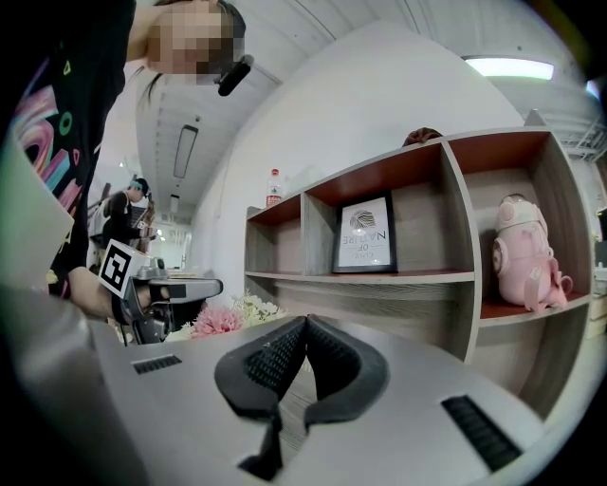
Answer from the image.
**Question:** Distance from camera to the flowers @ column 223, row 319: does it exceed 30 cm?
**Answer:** no

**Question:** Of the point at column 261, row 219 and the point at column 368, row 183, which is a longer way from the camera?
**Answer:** the point at column 261, row 219

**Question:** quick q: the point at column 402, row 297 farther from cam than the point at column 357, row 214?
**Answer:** no

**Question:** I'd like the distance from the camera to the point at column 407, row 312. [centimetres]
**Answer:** ~28.0 cm

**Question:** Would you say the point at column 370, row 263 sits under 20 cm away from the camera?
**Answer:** no

